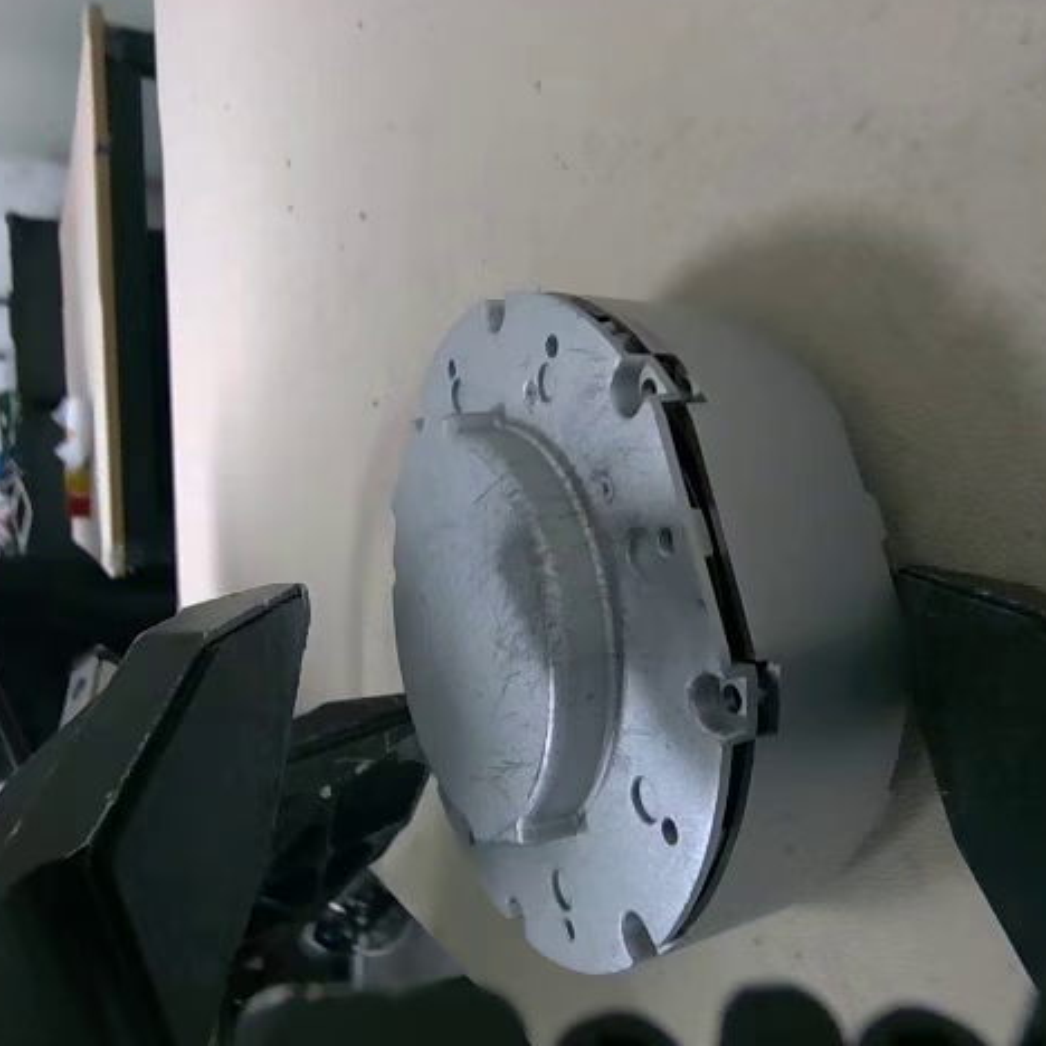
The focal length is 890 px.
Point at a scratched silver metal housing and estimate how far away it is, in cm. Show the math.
Location: (647, 615)
Endpoints: (586, 300), (702, 935)
Span in the image = sqrt((702 - 586)^2 + (935 - 300)^2) = 646 px
True span: about 7.0 cm
Distance = focal length * true span / span in the image = 890 * 7.0 / 646 = 9.6 cm
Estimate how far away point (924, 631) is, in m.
0.09
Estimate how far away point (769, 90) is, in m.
0.12
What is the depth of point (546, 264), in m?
0.17
